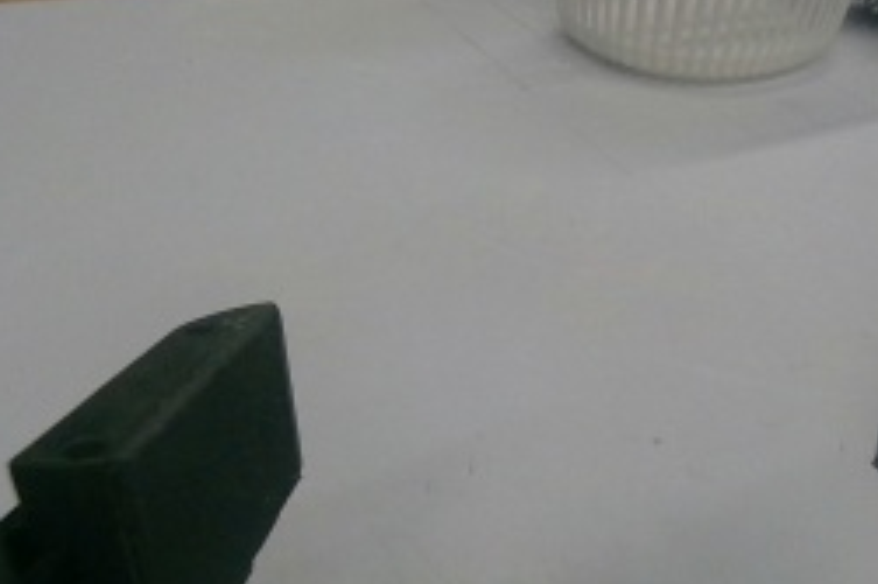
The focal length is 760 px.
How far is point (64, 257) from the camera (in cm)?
20.0
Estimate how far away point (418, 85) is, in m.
0.289
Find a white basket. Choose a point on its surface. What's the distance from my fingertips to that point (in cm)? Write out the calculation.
Where the fingertips would meet: pixel (590, 362), depth ≈ 10.8 cm
White basket: pixel (683, 26), depth ≈ 28.6 cm
Ahead = object depth − fingertip depth = 28.6 − 10.8 = 17.8 cm
Right of the fingertips ≈ 4.3 cm
Down from the fingertips ≈ -13.5 cm
Total distance = √(ahead² + right² + down²) = √(17.8² + 4.3² + (-13.5)²) = 22.8 cm
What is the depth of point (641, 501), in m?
0.160
